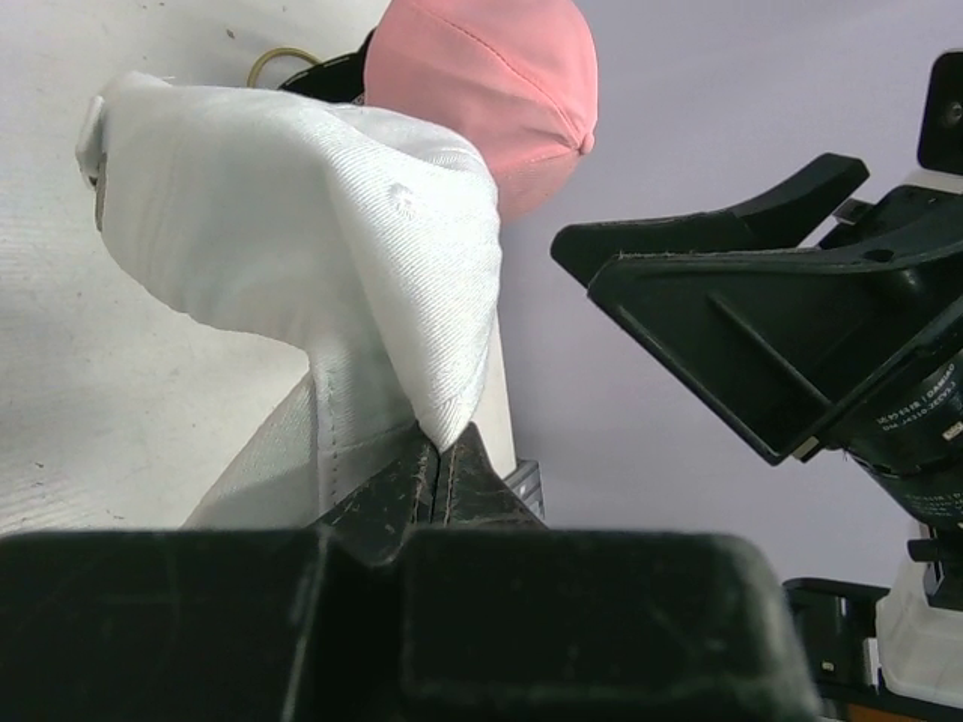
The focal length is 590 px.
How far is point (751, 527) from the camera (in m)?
0.769
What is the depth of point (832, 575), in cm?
73.4
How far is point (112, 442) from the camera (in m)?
0.361
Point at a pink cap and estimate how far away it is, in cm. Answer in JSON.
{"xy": [500, 71], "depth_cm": 34.7}
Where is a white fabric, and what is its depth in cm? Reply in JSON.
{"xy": [325, 229], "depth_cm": 12.9}
